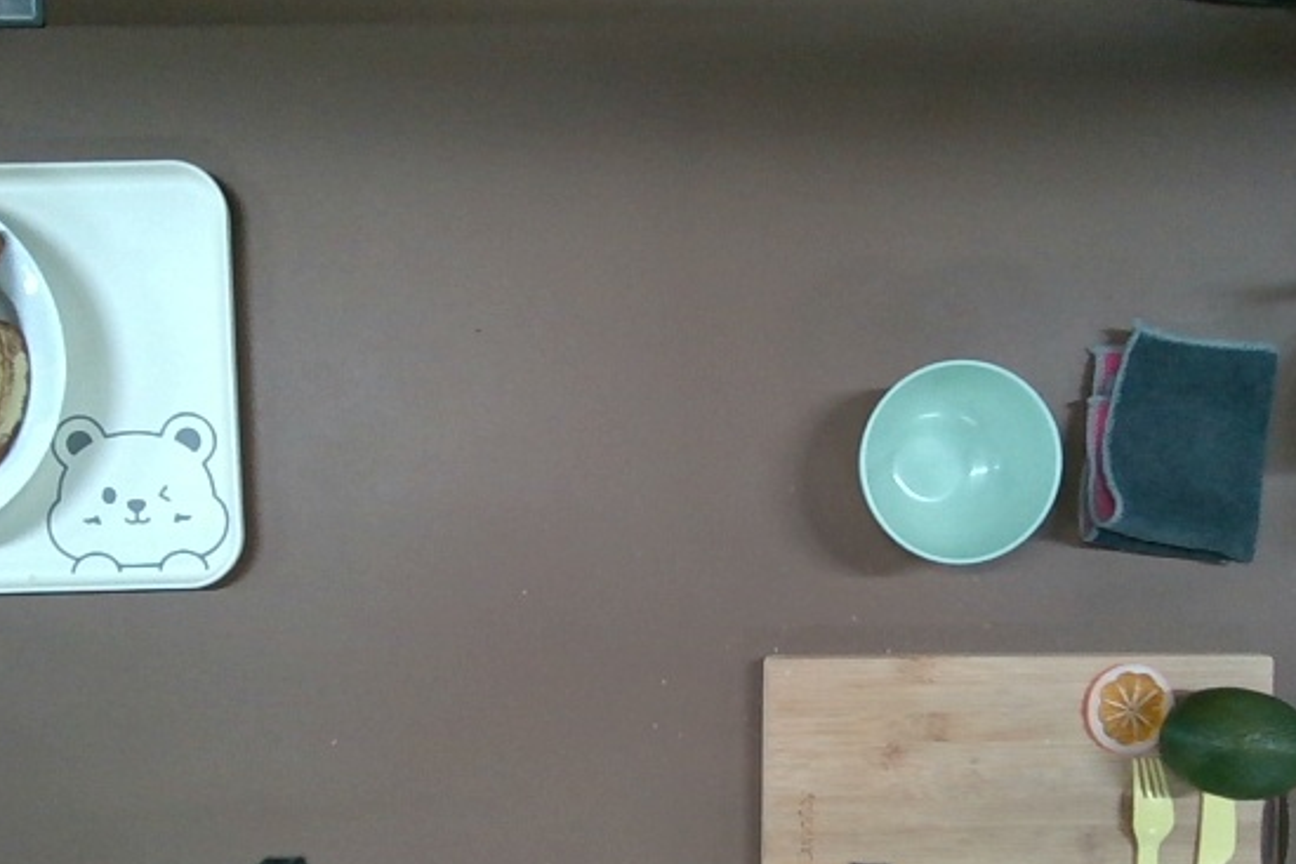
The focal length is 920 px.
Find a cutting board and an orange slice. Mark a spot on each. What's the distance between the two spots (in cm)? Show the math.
Cutting board: at (957, 773), depth ~ 58.2 cm
Orange slice: at (1129, 702), depth ~ 57.6 cm
Gap in the image plane ~ 11.8 cm
Depth gap = 58.2 - 57.6 = 0.6 cm
Straight-line distance = sqrt(gap in the image plane**2 + depth gap**2) = sqrt(11.8**2 + 0.6**2) = 11.8 cm
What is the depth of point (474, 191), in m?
0.575
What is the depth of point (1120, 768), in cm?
58.2
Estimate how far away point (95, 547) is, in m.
0.579
